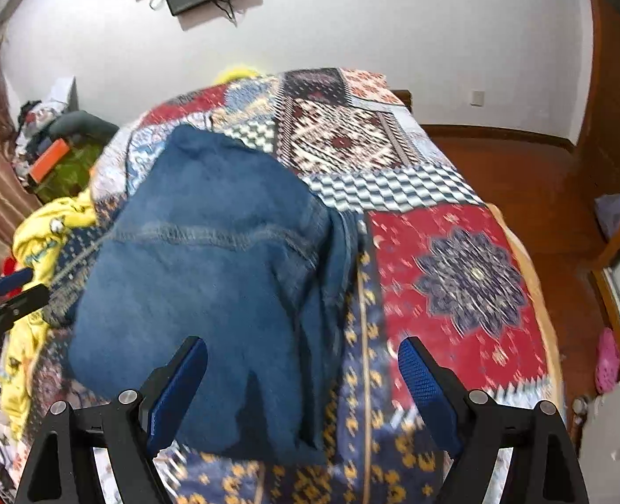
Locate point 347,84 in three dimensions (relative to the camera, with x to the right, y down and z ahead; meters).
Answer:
(0.088, -0.384, 0.532)

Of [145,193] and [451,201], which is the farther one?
[451,201]

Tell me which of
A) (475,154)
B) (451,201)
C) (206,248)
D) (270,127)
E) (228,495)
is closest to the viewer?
(228,495)

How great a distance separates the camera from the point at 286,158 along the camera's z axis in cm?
39.4

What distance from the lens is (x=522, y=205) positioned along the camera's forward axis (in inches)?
35.38

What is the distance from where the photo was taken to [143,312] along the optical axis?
159mm

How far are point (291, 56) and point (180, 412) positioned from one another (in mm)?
1358

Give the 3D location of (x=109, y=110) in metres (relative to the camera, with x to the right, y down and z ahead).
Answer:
(-1.156, -0.861, 1.111)

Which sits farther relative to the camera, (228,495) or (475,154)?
(475,154)

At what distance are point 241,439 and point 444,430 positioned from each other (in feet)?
0.379

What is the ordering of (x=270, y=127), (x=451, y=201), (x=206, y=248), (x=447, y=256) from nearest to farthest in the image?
(x=206, y=248) < (x=447, y=256) < (x=451, y=201) < (x=270, y=127)

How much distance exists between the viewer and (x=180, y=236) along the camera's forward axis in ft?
0.657

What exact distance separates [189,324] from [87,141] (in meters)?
1.667

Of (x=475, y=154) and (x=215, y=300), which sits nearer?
(x=215, y=300)

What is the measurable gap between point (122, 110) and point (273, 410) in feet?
5.632

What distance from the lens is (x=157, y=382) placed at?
6.9 cm

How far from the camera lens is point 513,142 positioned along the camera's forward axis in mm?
1183

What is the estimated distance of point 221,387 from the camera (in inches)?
5.43

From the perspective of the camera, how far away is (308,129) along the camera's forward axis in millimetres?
439

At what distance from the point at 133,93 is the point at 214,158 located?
1.427 m

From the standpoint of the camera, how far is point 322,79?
20.92 inches

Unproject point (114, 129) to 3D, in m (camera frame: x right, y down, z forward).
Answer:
(-1.131, -0.747, 1.167)

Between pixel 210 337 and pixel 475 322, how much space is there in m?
0.188
